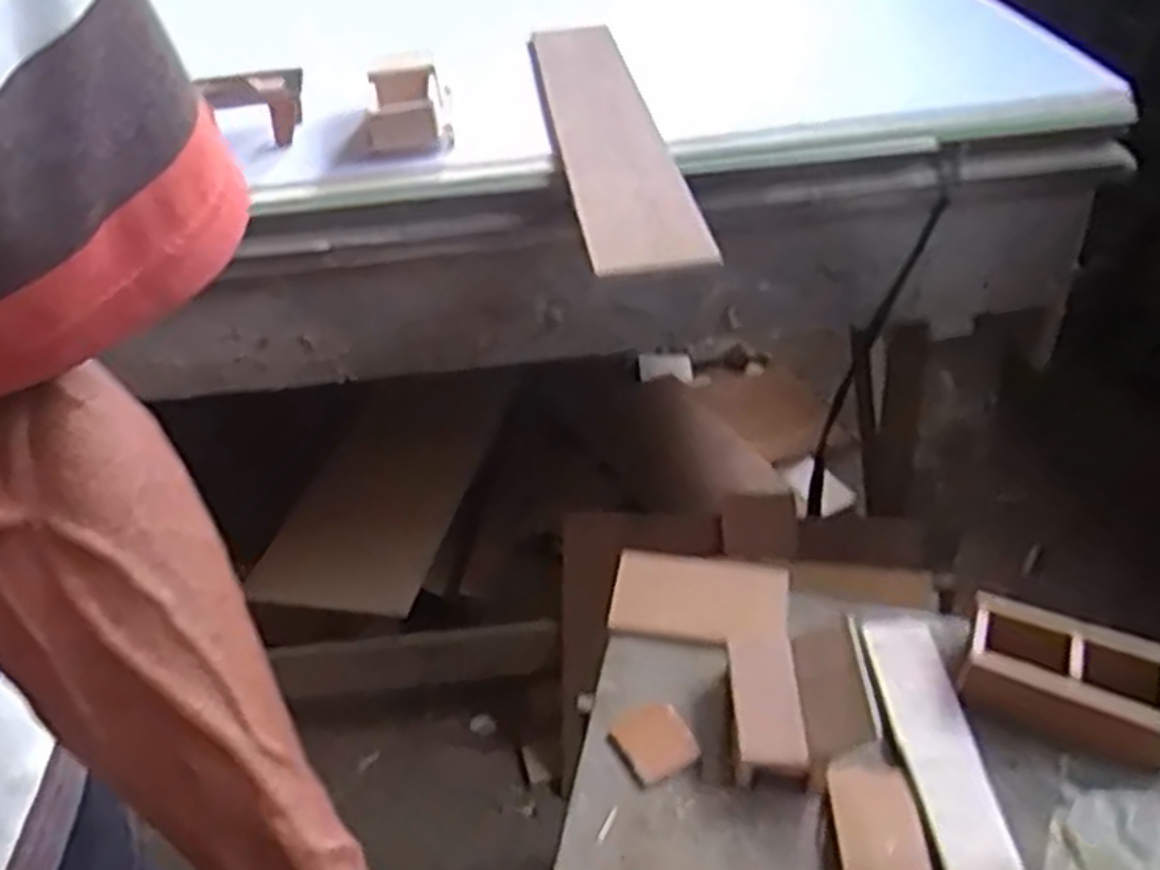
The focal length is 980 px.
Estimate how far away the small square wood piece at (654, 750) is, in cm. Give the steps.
Endpoints: (631, 708), (675, 774)
Physical span ≈ 4.6 cm
Span in the image = √((675 - 631)² + (774 - 708)²) = 79 px
Depth = focal length × physical span / span in the image = 980 × 4.6 / 79 = 57.1 cm
